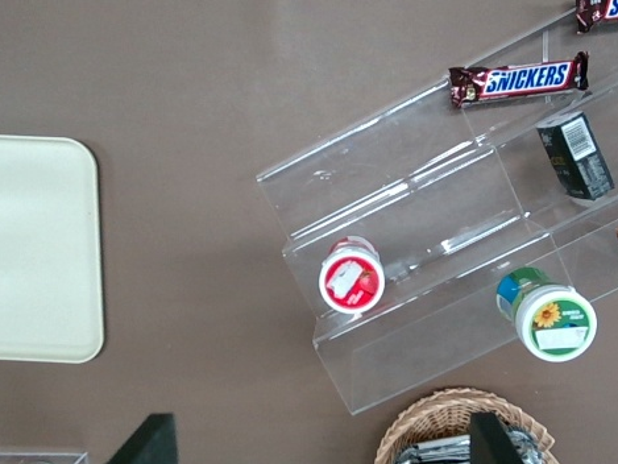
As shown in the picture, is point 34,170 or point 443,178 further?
point 34,170

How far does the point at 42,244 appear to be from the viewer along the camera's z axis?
24.69 inches

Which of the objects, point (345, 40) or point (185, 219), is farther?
point (185, 219)

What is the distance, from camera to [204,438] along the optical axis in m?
0.640

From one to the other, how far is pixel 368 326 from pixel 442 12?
1.123ft

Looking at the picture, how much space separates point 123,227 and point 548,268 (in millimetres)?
451

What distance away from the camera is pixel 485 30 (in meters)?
0.530

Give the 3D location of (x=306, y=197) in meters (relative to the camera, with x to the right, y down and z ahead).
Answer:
(-0.002, -0.038, 0.577)

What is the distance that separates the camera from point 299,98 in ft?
1.846

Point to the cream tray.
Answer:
[11, 243]

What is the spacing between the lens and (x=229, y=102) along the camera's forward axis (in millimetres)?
572

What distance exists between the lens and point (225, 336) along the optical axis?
24.33 inches

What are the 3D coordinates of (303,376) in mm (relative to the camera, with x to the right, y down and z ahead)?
(-6, 170, 616)

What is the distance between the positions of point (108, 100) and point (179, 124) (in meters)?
0.079

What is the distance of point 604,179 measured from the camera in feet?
1.372

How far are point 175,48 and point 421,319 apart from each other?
39.0 cm

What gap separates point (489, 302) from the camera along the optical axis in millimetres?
491
